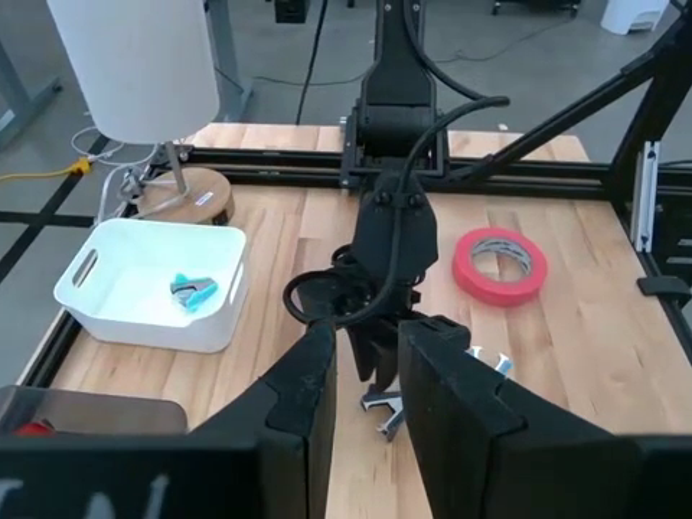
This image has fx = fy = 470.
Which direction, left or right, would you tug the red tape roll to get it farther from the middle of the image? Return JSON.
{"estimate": "right"}

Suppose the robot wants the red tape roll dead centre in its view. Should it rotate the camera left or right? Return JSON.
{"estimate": "right"}

